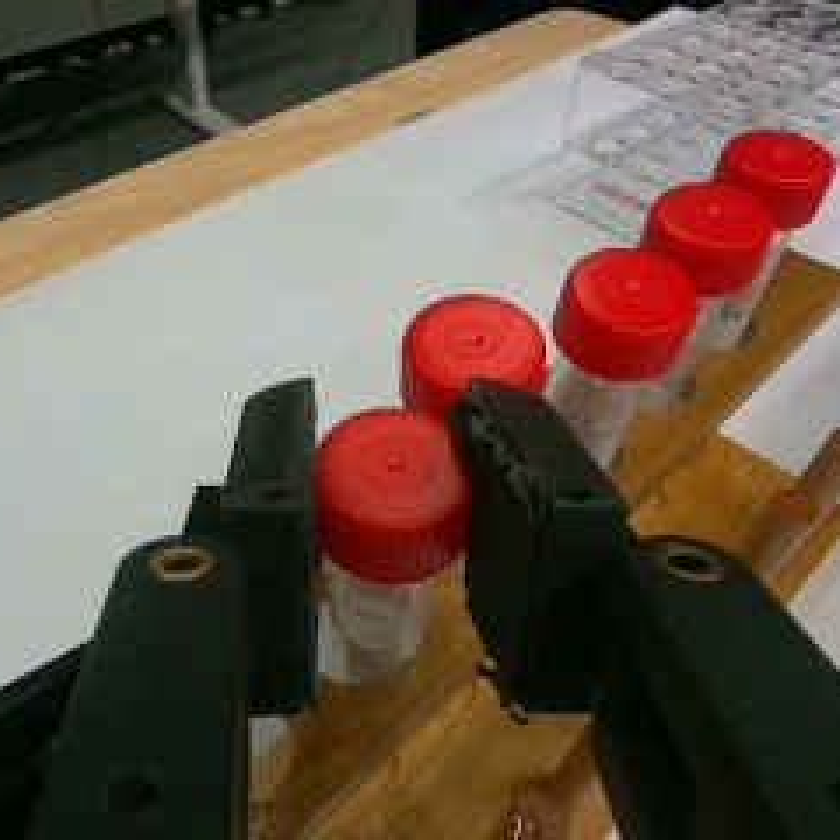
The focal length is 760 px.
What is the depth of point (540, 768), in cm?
18.1
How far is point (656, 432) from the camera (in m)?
0.160
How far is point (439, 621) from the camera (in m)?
0.127
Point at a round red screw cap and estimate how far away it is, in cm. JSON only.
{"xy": [474, 341], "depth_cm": 10.3}
